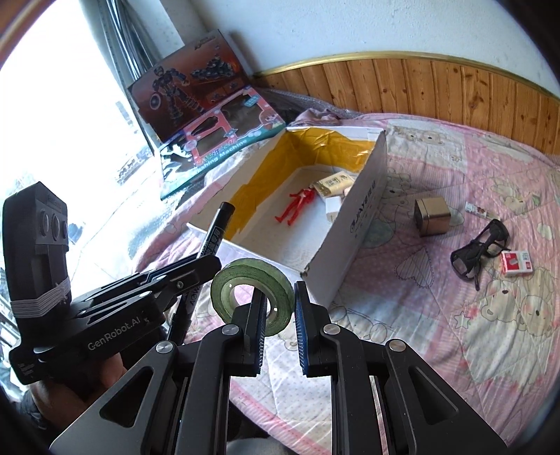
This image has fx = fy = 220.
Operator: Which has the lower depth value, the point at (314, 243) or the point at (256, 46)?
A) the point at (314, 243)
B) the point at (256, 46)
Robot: A) the point at (314, 243)
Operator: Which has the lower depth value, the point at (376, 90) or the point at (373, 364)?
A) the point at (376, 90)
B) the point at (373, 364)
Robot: B) the point at (373, 364)
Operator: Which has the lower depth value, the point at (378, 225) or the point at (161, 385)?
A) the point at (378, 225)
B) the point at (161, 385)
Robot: B) the point at (161, 385)
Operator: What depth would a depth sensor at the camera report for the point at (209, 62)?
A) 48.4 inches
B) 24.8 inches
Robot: B) 24.8 inches
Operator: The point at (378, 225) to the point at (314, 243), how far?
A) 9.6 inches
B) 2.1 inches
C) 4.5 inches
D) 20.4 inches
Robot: C) 4.5 inches
